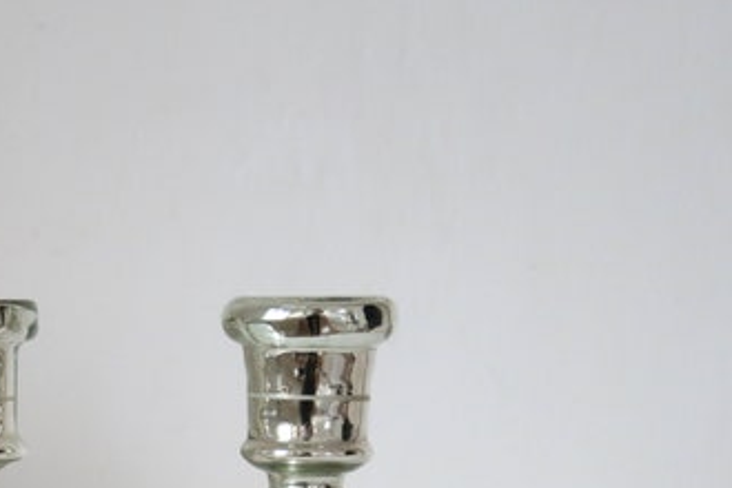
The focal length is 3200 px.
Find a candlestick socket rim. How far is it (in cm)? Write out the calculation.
Location: (309, 322)
Opposite edges: (222, 322), (393, 322)
Span in pixels = 393 - 222 = 171 px
True span ≈ 5.1 cm
Depth = focal length * true span / span in pixels = 3200 * 5.1 / 171 = 95.4 cm
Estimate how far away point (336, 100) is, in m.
1.29
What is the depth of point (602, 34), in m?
1.28
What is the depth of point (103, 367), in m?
1.31
